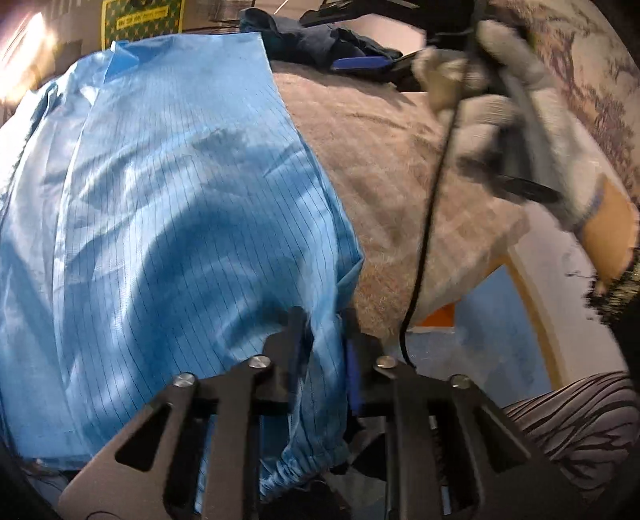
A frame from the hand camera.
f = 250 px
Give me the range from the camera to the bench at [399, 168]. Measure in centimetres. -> 23.9 cm
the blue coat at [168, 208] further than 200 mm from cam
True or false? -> False
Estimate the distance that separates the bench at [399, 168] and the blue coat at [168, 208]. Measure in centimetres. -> 21.7 cm
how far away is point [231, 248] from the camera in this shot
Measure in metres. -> 0.126 m
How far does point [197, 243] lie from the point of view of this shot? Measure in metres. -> 0.120 m
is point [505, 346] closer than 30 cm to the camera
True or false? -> False
